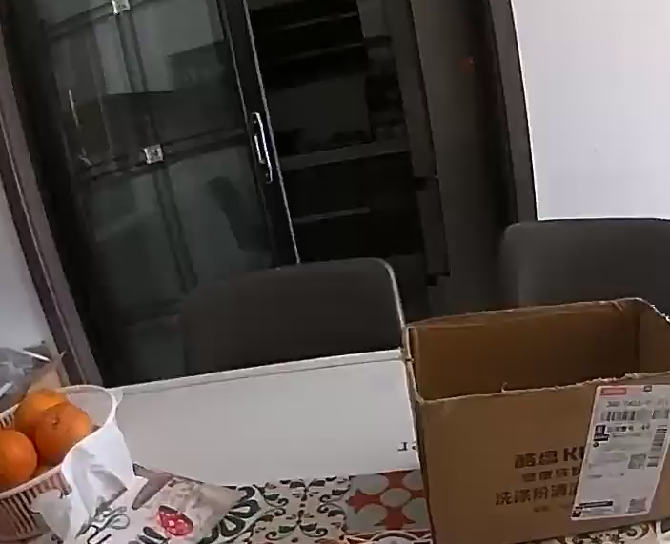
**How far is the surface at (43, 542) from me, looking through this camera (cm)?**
45.0 centimeters

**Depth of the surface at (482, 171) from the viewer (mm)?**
1802 millimeters

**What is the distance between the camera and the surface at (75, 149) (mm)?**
1779 millimeters

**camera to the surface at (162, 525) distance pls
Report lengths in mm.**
480 millimeters

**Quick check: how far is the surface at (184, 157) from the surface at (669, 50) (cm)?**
146.6 centimeters

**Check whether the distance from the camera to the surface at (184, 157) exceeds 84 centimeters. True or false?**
true

